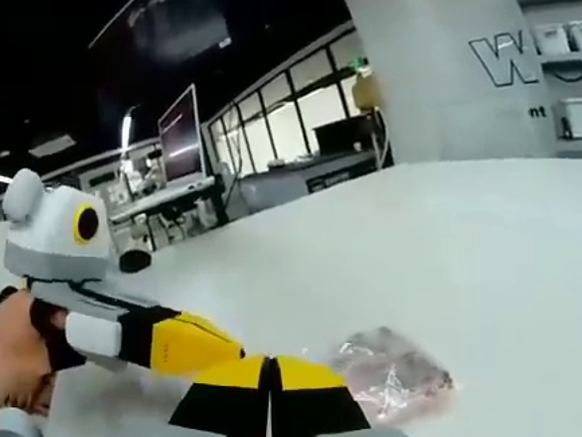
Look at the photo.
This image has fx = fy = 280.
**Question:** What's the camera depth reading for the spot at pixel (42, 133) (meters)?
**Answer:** Approx. 3.20m.

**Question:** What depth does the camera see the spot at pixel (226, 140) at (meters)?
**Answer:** Approx. 5.54m.

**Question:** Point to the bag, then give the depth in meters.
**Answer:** (393, 377), 0.15m

